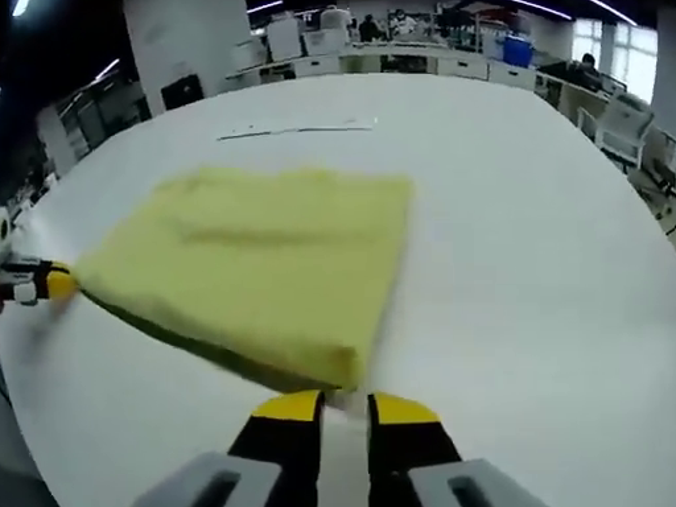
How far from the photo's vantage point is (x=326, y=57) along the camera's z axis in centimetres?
182.5

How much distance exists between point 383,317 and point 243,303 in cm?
8.9

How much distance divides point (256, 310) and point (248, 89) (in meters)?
1.083

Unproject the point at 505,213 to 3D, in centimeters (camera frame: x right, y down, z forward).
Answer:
(15.1, -3.8, 21.9)

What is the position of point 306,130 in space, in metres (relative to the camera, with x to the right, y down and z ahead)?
(-0.051, -0.202, 0.423)

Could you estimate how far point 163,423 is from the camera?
0.122 meters

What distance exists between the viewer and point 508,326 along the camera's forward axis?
14.3 centimetres

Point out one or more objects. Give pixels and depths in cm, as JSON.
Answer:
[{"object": "garment", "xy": [254, 264], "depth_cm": 19.9}, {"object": "table", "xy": [538, 255], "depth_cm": 17.9}]

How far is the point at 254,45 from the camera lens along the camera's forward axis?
1.925 meters

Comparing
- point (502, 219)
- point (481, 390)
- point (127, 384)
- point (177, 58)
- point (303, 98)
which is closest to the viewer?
point (481, 390)

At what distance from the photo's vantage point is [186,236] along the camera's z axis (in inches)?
9.39

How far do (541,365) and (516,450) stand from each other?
0.054 meters

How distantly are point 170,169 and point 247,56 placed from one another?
2.310 m

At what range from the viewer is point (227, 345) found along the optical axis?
0.487 ft

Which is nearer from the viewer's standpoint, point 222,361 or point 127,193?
point 222,361

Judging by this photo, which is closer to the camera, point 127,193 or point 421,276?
point 421,276

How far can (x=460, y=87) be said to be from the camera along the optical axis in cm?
61.5

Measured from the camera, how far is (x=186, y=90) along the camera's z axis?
2.039m
